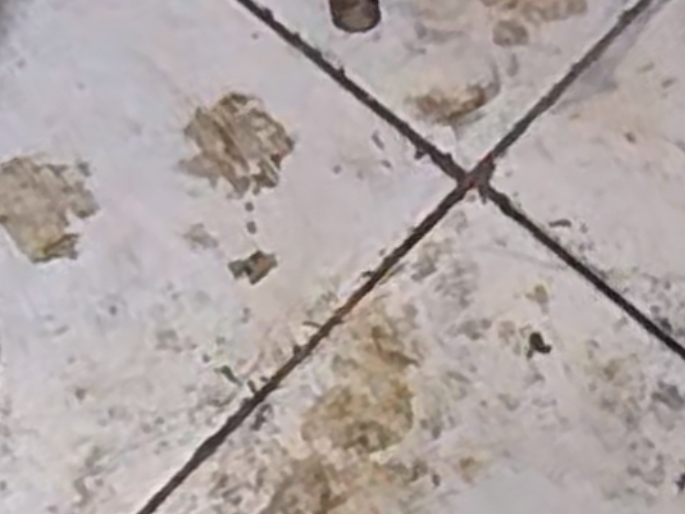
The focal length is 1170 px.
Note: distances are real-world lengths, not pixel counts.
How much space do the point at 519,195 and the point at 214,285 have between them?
143 millimetres

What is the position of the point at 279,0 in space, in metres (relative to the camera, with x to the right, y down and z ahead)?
(-0.030, -0.125, 0.578)

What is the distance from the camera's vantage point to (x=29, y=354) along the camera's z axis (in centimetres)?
51.3

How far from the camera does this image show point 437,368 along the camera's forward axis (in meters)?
0.503

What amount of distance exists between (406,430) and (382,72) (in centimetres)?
17.4

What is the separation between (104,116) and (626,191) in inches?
9.58

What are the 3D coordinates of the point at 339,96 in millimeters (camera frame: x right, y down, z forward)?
(-1, -75, 557)

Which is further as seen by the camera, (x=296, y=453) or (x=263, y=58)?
(x=263, y=58)

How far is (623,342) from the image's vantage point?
19.67 inches

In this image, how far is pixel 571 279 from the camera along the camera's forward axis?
513 millimetres

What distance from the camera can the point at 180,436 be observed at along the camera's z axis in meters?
0.498

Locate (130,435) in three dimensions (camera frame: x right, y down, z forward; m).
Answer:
(-0.087, 0.074, 0.499)

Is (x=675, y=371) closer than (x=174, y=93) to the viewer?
Yes

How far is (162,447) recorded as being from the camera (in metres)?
0.496

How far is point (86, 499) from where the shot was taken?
49.0 centimetres

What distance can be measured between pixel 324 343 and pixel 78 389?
104mm

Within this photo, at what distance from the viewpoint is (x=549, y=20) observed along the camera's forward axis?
1.853ft

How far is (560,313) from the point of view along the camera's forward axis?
50.7 cm

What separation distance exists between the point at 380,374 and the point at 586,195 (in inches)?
4.93

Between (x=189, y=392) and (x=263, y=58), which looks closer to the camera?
(x=189, y=392)
